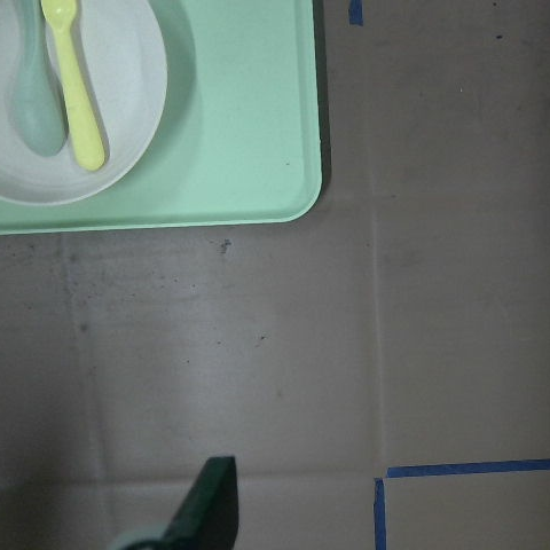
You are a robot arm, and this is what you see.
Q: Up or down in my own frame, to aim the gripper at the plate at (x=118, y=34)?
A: Up.
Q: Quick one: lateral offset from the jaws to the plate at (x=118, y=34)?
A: Left by 19.4 cm.
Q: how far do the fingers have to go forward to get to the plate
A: 26.1 cm.
